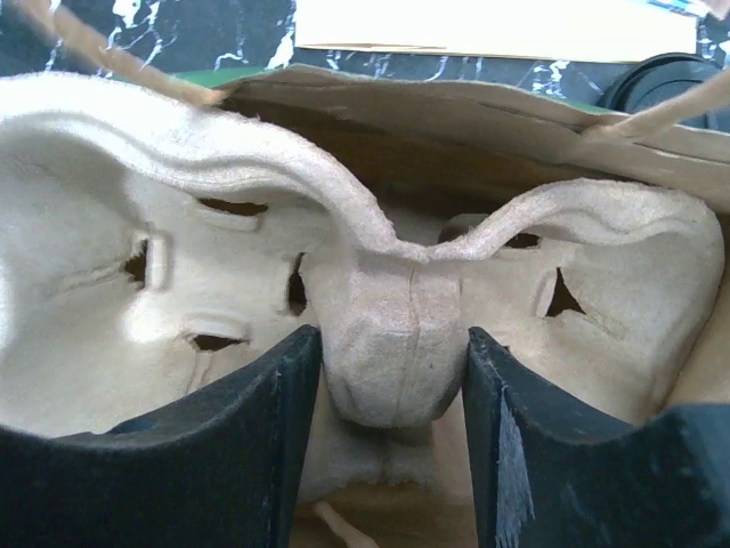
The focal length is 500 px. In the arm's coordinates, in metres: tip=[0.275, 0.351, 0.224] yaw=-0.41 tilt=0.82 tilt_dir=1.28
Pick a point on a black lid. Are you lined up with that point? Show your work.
Black lid: pixel (659, 79)
Where the gripper would land if lowered straight down: (387, 337)
Error right in the picture ≈ 0.136 m
Error up in the picture ≈ 0.126 m
Picture right, in the arm's axes = (cos(yaw), sin(yaw)) = (cos(-0.41), sin(-0.41)) = (0.917, -0.399)
Picture up, in the arm's axes = (-sin(yaw), cos(yaw)) = (0.399, 0.917)
Move = error right · picture right + error up · picture up = 0.136 · (0.917, -0.399) + 0.126 · (0.399, 0.917) = (0.175, 0.061) m
Goal = tip + move = (0.275, 0.351) + (0.175, 0.061) = (0.450, 0.412) m
Distance to move = √(0.175² + 0.061²) = 0.185 m
Lined up (within 0.02 m)? 0.185 ≥ 0.02, so no
